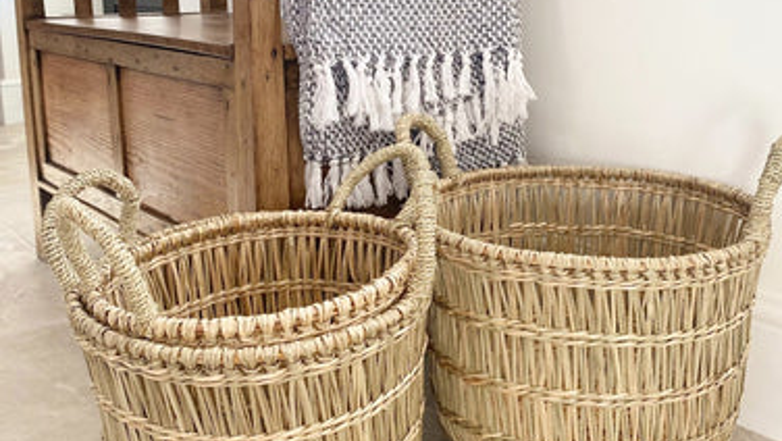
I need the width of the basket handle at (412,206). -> 0.13 metres
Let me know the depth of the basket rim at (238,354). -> 1.26 metres
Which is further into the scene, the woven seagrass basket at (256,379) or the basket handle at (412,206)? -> The basket handle
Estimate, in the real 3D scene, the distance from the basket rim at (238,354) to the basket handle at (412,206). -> 0.33 metres
